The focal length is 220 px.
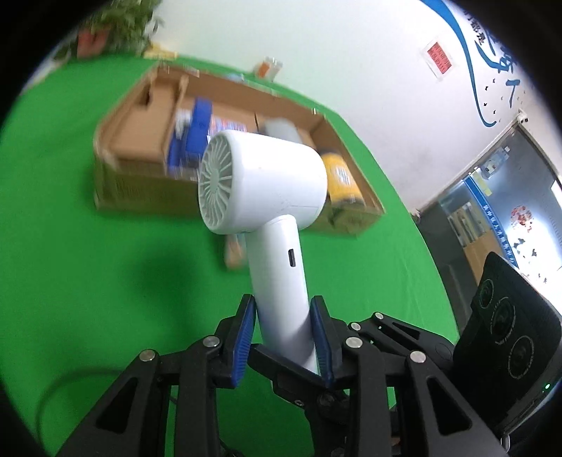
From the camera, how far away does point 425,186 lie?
1836mm

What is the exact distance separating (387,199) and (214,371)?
71.4cm

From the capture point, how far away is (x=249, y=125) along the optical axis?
42.9cm

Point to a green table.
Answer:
[70,246]

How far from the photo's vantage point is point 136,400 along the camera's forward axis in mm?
43

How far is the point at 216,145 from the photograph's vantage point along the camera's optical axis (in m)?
0.101

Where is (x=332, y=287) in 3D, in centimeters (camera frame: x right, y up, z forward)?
(7.6, -6.8, 31.6)

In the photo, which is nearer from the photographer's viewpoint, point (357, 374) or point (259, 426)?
point (357, 374)

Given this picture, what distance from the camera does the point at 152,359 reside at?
0.207ft

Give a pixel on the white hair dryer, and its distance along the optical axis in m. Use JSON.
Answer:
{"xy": [267, 183], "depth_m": 0.096}

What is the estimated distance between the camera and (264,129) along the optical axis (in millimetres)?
323

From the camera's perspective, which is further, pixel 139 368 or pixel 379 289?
pixel 379 289

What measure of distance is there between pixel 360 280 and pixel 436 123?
5.252 ft

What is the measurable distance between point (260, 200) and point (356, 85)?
3.972 ft

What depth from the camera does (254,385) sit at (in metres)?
0.187

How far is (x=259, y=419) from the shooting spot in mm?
168

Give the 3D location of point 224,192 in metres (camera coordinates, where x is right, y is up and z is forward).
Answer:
(-0.027, 0.023, 0.097)

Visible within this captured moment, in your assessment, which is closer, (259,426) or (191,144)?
(259,426)

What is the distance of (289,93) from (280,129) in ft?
2.297
